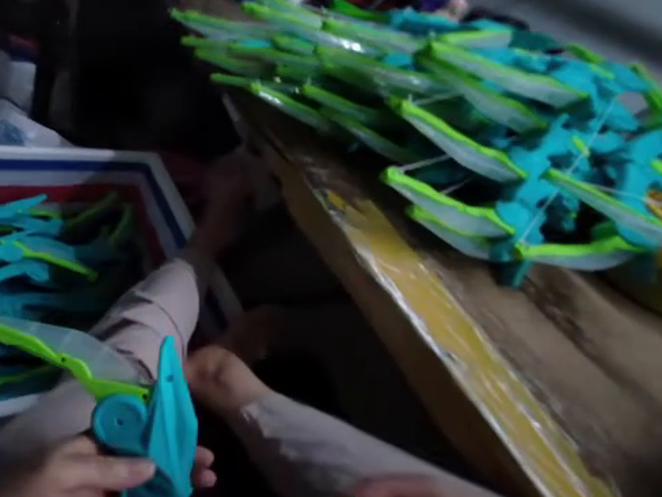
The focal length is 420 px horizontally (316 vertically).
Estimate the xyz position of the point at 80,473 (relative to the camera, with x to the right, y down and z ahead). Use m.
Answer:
(-0.140, 0.176, 0.217)

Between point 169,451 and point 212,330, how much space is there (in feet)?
1.514

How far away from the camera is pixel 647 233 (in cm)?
62.7

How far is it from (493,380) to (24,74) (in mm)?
1412

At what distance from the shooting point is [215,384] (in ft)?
1.697

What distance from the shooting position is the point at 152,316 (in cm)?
50.7

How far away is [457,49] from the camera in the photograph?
48.4 centimetres

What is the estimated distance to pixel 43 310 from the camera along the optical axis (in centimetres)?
72.2

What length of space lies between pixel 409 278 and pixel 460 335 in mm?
87

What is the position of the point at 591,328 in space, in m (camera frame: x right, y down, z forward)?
(0.298, 0.131, 0.692)

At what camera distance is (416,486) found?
236 millimetres

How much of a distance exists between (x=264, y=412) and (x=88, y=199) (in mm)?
725

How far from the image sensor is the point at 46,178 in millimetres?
745

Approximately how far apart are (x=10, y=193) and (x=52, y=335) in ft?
2.166

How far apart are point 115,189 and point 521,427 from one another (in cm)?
90.9

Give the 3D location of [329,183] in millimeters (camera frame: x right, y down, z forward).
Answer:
(-6, -117, 602)

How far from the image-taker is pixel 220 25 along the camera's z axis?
2.334 ft

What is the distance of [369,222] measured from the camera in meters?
0.585
